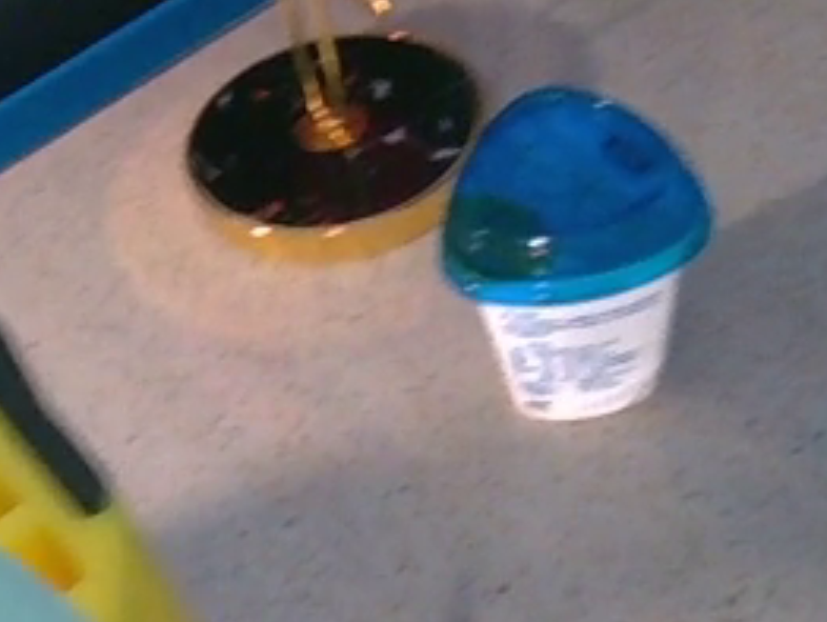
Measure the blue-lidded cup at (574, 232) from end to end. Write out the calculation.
True size ~ 12.1 cm
Edge pixels: (515, 400), (620, 105)
Apparent size = sqrt((620 - 515)**2 + (400 - 105)**2) = 313 px
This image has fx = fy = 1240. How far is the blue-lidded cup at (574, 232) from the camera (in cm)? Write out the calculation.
Depth = focal length * true size / apparent size = 1240 * 12.1 / 313 = 47.9 cm
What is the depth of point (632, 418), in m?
0.513
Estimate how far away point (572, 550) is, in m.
0.481
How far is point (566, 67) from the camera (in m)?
0.654
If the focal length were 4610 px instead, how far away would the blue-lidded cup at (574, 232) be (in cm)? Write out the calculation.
Depth = focal length * true size / apparent size = 4610 * 12.1 / 313 = 178.2 cm
